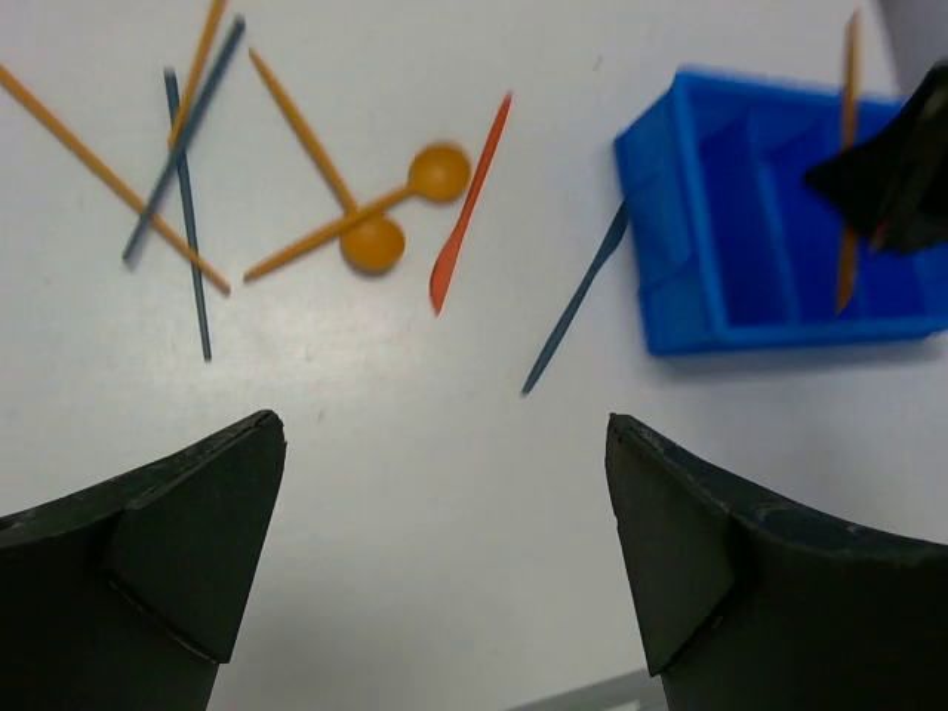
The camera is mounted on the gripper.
### right shift needed to reach the blue tray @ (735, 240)?
yes

### Report the distance the blue tray lies ahead of the fingertips along the gripper's heading.
11.8 inches

### In the direction the gripper is pointing, how far off is the orange utensil @ (442, 270)?
9.0 inches

